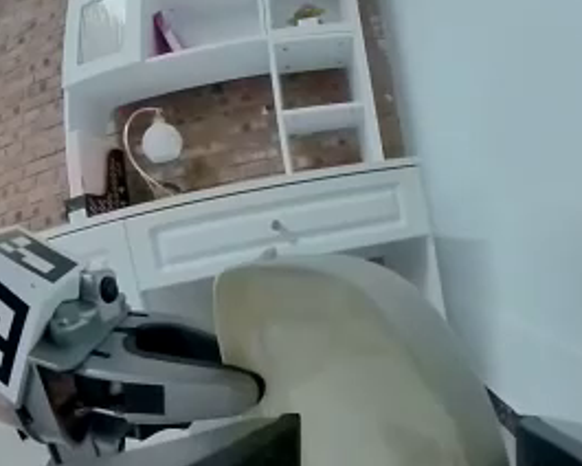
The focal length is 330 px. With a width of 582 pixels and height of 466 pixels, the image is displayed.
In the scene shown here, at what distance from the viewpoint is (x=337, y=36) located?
1.06m

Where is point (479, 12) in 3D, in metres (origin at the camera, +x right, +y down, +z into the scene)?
(0.377, -0.504, 0.585)

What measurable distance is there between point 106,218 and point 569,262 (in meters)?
0.91

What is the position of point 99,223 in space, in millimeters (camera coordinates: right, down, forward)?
(-412, -24, 722)

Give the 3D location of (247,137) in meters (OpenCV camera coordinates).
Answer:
(-0.190, -0.394, 1.422)

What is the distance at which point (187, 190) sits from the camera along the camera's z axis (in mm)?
1438

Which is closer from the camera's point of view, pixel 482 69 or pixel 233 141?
pixel 482 69

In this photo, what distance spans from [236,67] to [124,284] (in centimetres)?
90.4

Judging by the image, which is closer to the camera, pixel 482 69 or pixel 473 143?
pixel 482 69

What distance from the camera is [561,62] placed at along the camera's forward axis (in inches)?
14.84

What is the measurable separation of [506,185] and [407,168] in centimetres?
22.1

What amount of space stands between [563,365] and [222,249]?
0.72 m

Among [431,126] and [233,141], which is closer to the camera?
[431,126]

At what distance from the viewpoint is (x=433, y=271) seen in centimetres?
68.4

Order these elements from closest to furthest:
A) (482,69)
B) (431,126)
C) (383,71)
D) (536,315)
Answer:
(536,315) < (482,69) < (431,126) < (383,71)

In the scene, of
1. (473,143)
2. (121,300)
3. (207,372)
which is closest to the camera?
(207,372)

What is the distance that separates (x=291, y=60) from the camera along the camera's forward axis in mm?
1216

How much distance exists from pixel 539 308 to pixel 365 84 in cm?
87.8

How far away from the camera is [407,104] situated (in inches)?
46.94

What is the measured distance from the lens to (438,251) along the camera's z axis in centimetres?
108.9

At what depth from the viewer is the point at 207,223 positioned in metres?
0.70

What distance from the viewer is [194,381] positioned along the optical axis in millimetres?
188

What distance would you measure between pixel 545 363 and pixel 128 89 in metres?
1.60
